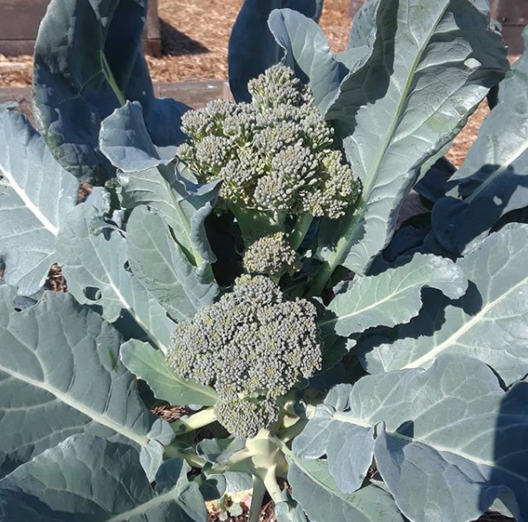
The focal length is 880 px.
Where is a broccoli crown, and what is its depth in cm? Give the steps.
Pixel: (271, 150)
Endpoints: (189, 111), (358, 193)
Size in the image = √((358 - 189)² + (193 - 111)²) = 188 px
Physical size ≈ 13.4 cm
Depth = focal length × physical size / size in the image = 880 × 13.4 / 188 = 62.7 cm
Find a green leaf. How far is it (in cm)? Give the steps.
Pixel: (108, 273)
Endpoints: (71, 212), (164, 351)
Size in the image = √((164 - 71)² + (351 - 212)²) = 167 px
Physical size ≈ 13.7 cm
Depth = focal length × physical size / size in the image = 880 × 13.7 / 167 = 72.2 cm
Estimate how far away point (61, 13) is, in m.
0.62
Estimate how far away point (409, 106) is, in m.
0.64
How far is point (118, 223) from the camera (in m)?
0.70
